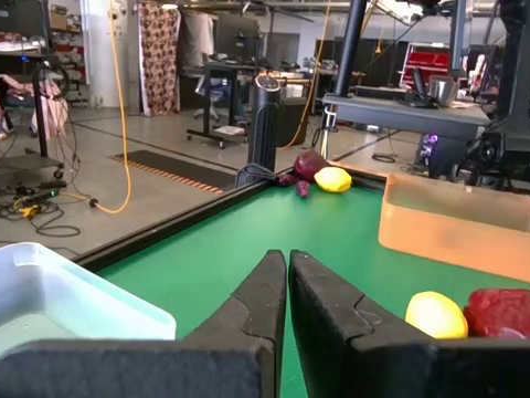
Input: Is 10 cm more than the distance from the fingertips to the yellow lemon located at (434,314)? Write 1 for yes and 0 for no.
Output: 0
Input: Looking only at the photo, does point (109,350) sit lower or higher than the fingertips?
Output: lower
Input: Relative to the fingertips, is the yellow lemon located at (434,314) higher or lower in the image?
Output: lower
